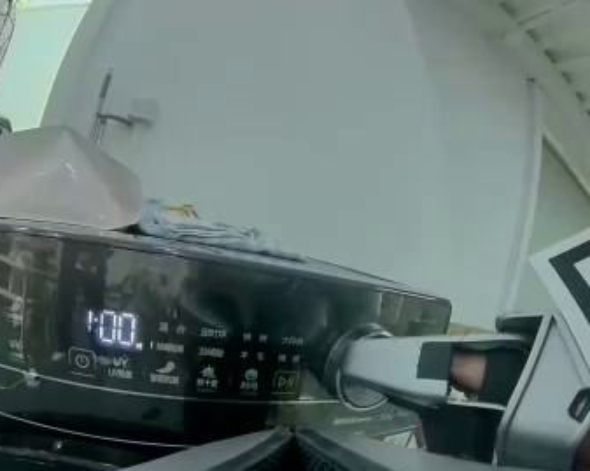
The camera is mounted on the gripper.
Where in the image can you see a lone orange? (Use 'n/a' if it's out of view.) n/a
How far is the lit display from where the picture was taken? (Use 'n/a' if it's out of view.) Roughly 13.0 cm.
